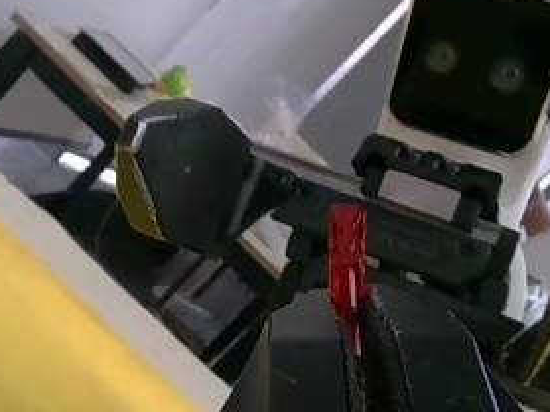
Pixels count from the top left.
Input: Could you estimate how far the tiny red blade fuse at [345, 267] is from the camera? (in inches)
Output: ~3.6 in
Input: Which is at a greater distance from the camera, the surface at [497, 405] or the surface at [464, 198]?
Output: the surface at [464, 198]
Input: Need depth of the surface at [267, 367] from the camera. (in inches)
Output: ~2.9 in
